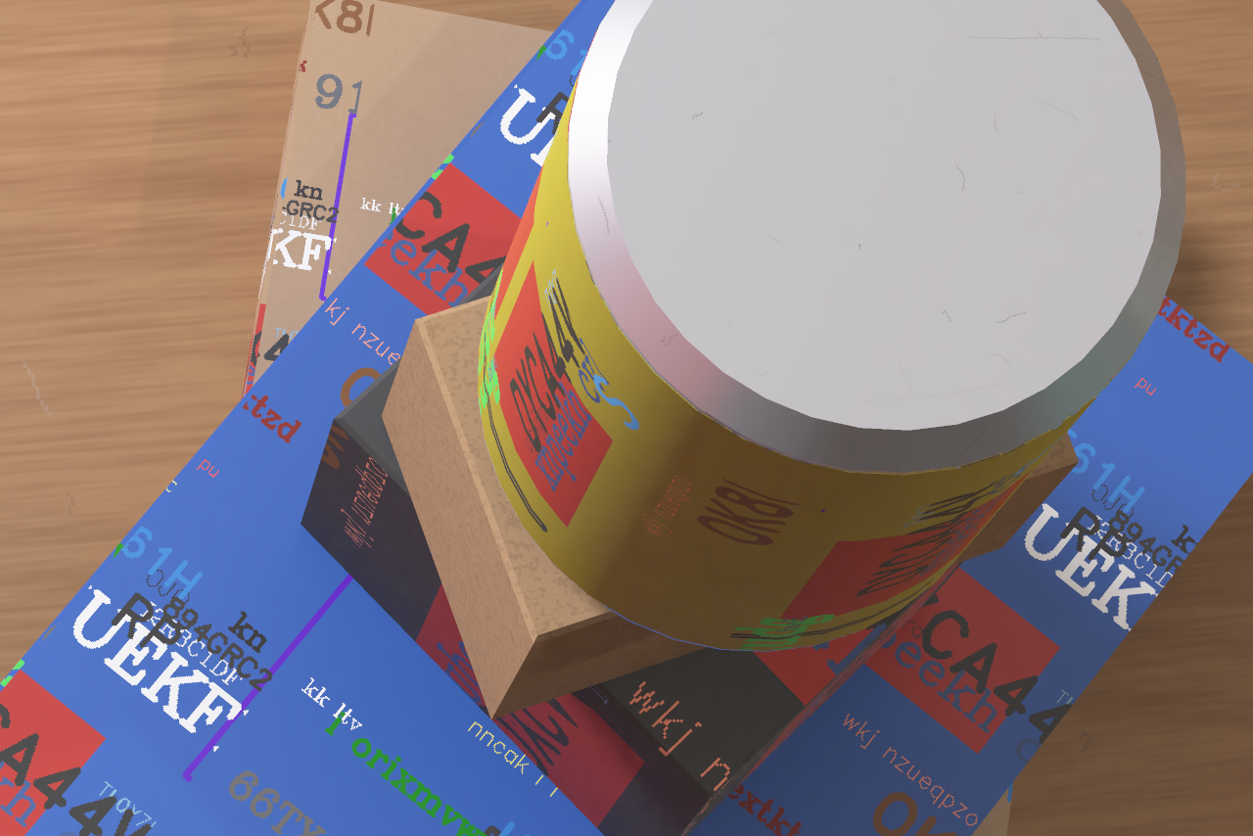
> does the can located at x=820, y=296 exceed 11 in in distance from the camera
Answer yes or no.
Yes
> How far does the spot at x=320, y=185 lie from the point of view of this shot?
I'd estimate 34.4 in.
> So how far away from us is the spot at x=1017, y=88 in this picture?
24.3 in, roughly.
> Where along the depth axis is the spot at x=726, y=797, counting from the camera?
Approximately 32.8 in.
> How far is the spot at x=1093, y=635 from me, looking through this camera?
Close to 33.3 in.
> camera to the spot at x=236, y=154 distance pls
35.4 in, roughly.
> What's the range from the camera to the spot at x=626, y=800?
Estimated at 31.5 in.
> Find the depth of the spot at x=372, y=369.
The camera is 33.2 in from the spot at x=372, y=369.
